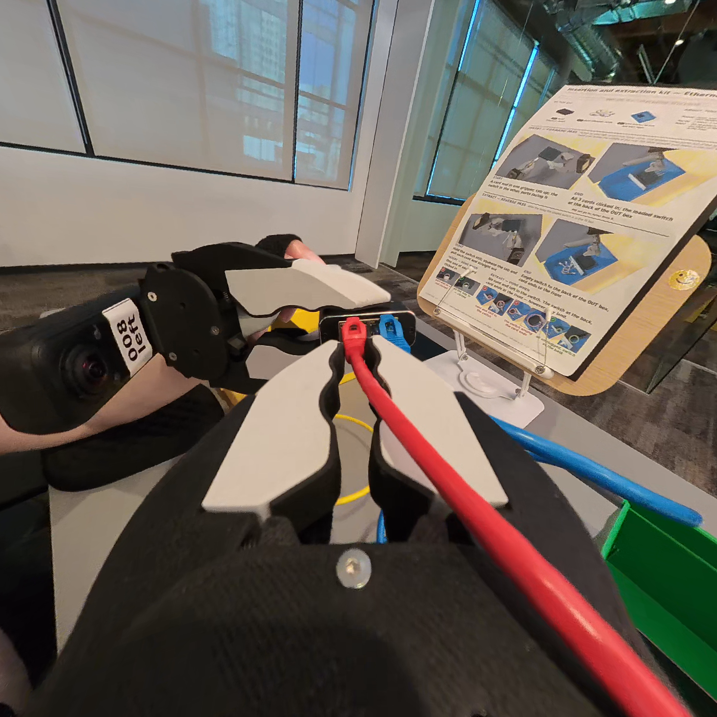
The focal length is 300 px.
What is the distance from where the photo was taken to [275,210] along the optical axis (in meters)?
2.965

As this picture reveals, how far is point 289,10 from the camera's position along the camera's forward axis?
2.337 m

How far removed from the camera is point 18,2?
63.09 inches

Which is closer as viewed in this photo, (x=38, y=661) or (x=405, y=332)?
(x=405, y=332)

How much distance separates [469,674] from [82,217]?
120.71 inches

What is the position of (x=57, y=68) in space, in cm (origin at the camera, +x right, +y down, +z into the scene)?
(-178.3, -171.9, 178.1)

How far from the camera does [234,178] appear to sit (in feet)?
8.551

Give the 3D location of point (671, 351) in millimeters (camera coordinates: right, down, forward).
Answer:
(2905, -68, 2790)

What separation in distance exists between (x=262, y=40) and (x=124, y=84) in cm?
108.4

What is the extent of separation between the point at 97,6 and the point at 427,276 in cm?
280.3

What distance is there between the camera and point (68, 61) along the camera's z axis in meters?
1.795

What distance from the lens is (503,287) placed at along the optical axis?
486 mm

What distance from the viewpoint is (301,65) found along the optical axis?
2.566 meters

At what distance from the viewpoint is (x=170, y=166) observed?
2.325 m

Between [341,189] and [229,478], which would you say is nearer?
[229,478]

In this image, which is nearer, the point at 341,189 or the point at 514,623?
the point at 514,623

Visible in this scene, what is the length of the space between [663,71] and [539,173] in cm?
628.2
